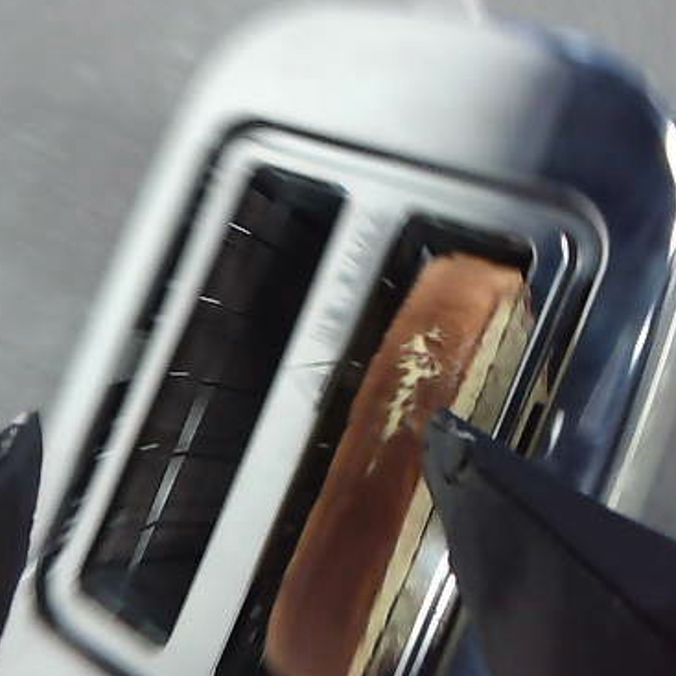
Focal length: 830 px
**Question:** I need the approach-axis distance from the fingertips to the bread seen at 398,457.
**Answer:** 3.0 cm

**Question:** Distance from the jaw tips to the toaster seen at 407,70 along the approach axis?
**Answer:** 13.2 cm

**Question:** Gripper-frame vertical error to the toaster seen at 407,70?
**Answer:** up: 4.1 cm

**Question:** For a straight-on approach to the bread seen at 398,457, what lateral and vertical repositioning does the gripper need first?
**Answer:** right: 3.3 cm, down: 2.3 cm

